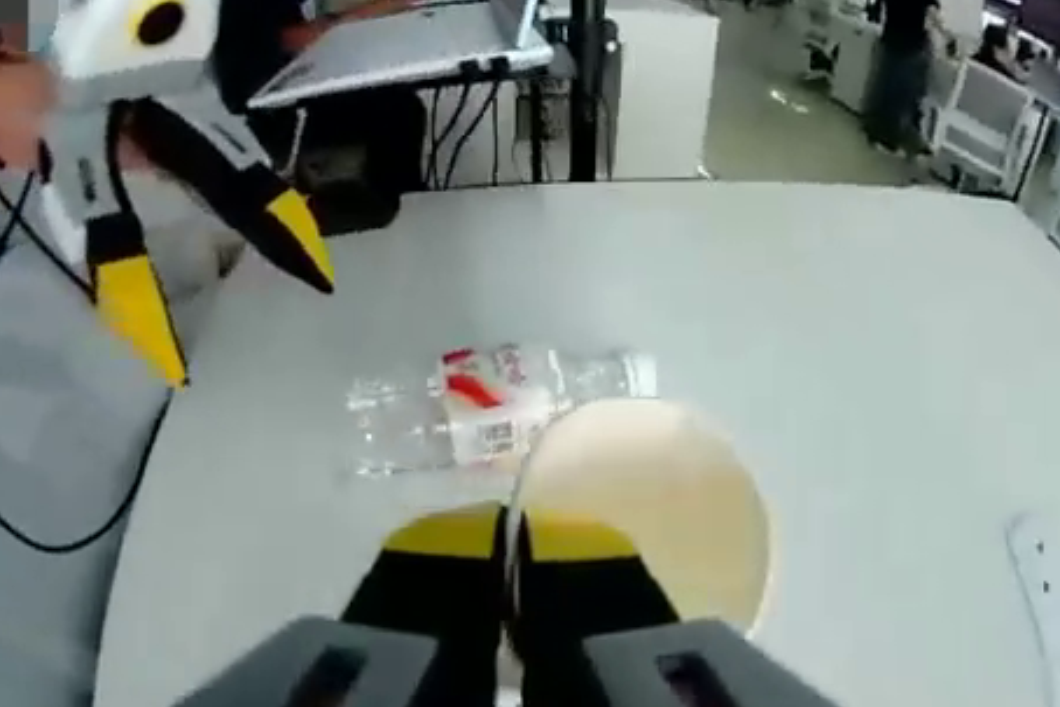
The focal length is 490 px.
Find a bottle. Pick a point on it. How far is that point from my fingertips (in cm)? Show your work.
Where the fingertips would meet: pixel (544, 490), depth ≈ 12.8 cm
Bottle: pixel (465, 414), depth ≈ 22.7 cm
Ahead = object depth − fingertip depth = 22.7 − 12.8 = 9.9 cm
Right of the fingertips ≈ -2.9 cm
Down from the fingertips ≈ 0.3 cm
Distance = √(ahead² + right² + down²) = √(9.9² + (-2.9)² + 0.3²) = 10.3 cm
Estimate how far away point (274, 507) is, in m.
0.235
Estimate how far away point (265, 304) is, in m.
0.368
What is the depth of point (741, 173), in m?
2.105
